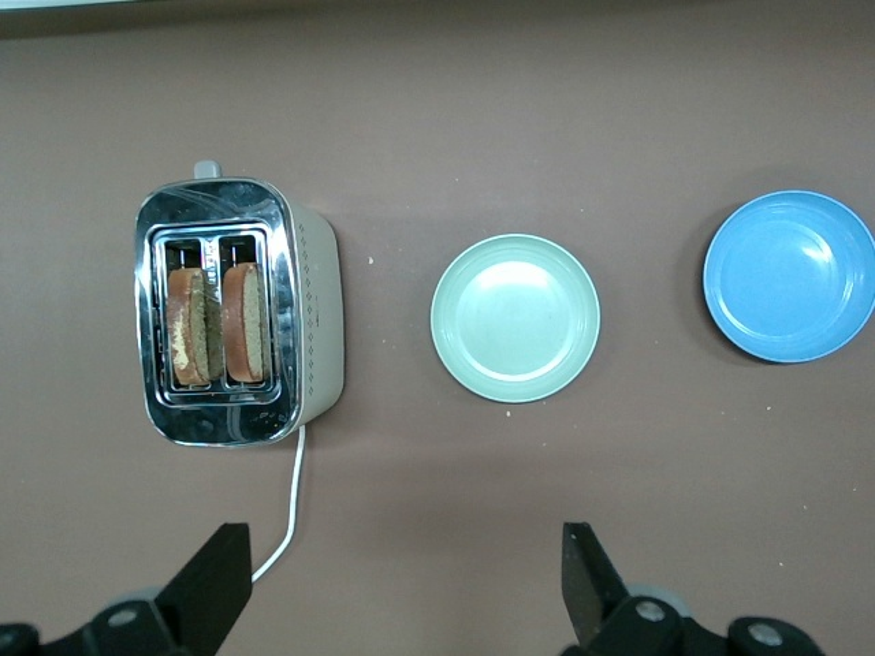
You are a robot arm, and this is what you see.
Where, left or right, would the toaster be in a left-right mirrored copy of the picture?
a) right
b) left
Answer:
a) right
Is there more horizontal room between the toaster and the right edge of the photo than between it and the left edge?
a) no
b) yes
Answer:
b) yes
